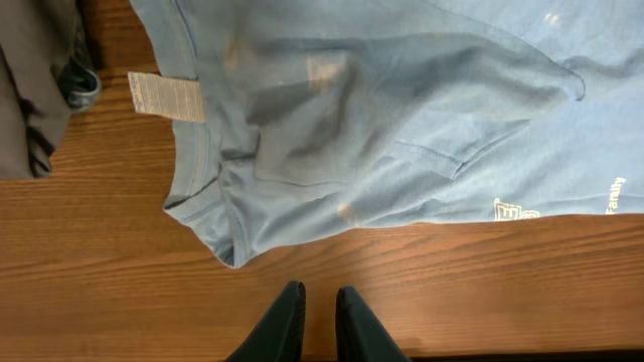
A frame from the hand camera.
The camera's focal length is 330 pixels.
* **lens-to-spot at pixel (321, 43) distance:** 18.5 centimeters
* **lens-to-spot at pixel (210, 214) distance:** 25.5 centimeters
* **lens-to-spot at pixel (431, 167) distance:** 22.8 centimeters
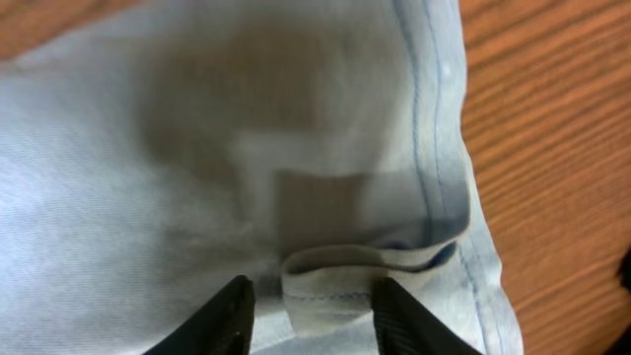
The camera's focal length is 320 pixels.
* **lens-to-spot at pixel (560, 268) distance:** 16.3 centimeters
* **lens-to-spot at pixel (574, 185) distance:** 14.1 centimeters
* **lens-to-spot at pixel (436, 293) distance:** 12.9 centimeters
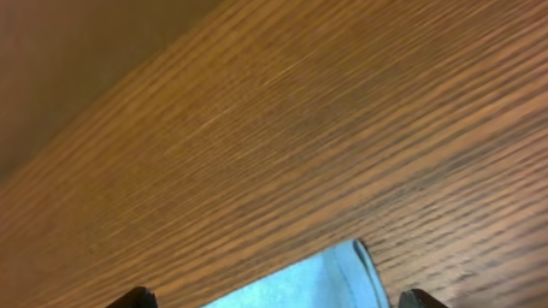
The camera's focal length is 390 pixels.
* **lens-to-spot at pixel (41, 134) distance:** 31.0 centimeters
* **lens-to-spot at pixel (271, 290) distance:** 17.3 centimeters
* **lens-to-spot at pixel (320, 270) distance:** 16.4 centimeters
